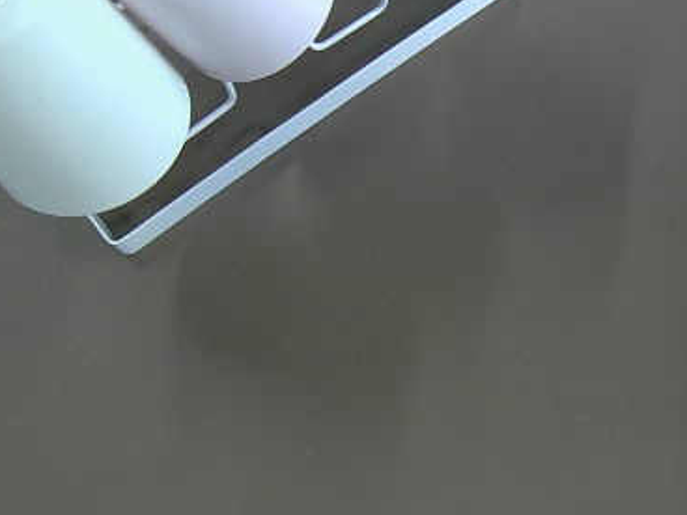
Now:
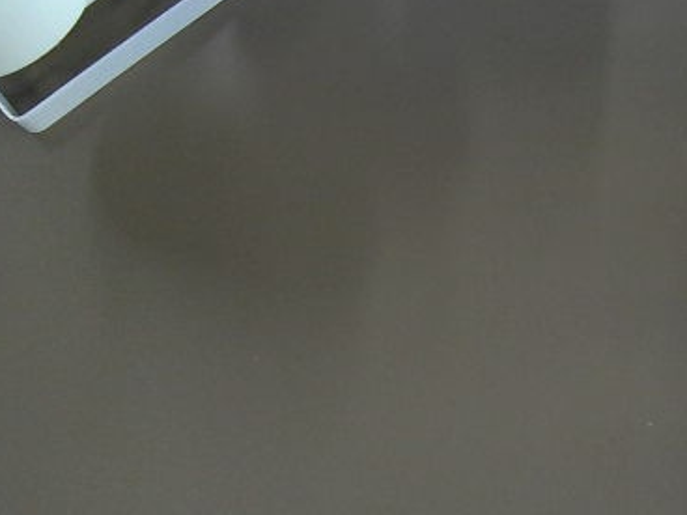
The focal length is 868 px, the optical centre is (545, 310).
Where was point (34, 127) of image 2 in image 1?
[128, 250]
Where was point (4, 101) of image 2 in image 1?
[105, 228]
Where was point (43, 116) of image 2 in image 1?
[137, 240]
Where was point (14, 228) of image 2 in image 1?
[104, 336]
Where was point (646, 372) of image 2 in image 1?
[663, 469]
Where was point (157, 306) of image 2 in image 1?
[224, 406]
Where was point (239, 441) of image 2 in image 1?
out of view
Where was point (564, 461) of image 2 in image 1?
out of view
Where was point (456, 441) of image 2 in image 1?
out of view
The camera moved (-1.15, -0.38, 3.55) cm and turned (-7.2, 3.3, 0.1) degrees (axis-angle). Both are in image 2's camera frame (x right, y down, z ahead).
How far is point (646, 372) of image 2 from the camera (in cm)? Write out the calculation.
In image 1: (663, 469)
Lens distortion: small
With the camera's turn undone = (663, 469) rotated by (7.2, -3.3, -0.1) degrees = (611, 357)
Shift in x = 611 - 646 = -35 px
Pixels from centre = 611 - 545 = 66 px
Depth = (focal length · move right - pixels from centre · move ahead) / shift = (868 · (-1.15) - 66 · 3.55) / (-35) = (-998.2 - 234.3) / (-35) = -1232.5 / (-35) = 35.2 cm
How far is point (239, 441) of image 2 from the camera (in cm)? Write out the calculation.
In image 1: out of view, so can't triangulate
Depth by eye ≈ 33.0 cm
